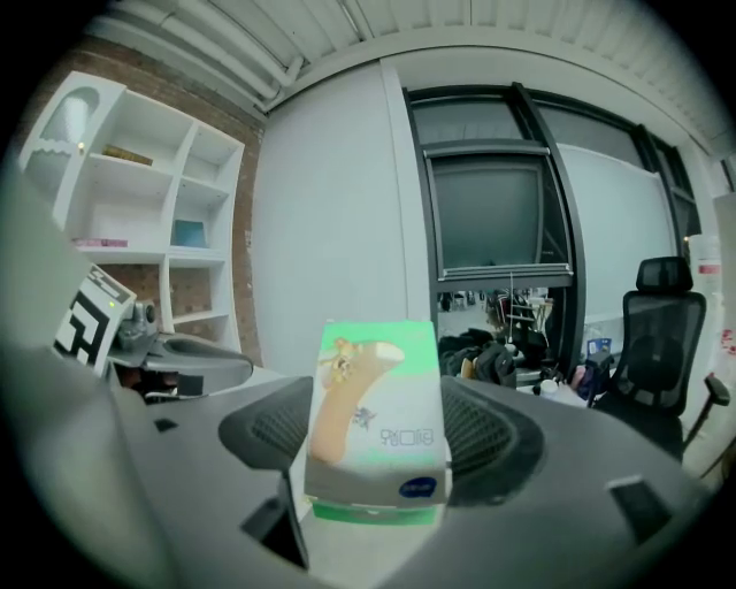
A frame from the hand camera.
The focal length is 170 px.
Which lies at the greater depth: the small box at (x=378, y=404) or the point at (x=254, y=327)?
The point at (x=254, y=327).
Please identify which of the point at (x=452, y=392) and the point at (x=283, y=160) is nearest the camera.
The point at (x=452, y=392).
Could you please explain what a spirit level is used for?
A spirit level is used to check whether a surface is perfectly horizontal or vertical.
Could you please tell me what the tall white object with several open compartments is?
It is a white shelving unit.
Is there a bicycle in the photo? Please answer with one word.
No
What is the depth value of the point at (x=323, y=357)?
Approx. 11 cm.
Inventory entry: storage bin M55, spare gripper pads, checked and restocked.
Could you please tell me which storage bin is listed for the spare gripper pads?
Bin M55
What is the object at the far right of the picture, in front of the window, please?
It is a black office chair with a headrest.
